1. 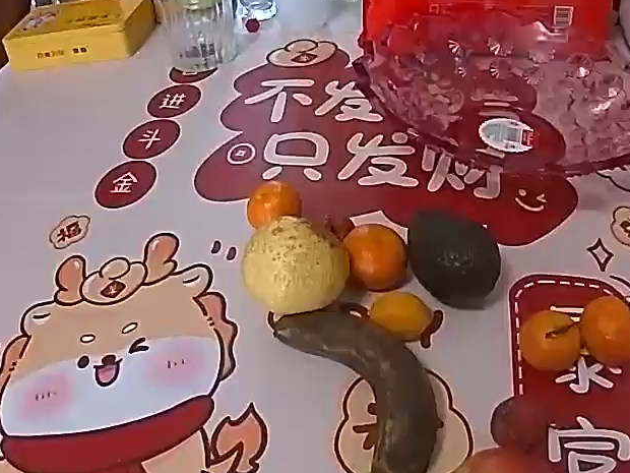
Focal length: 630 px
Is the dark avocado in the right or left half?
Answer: right
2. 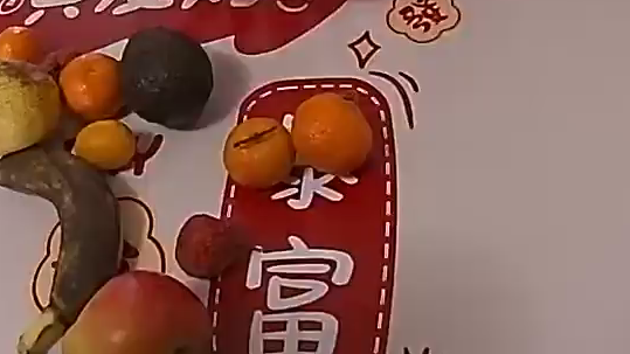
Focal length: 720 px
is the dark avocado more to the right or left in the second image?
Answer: left
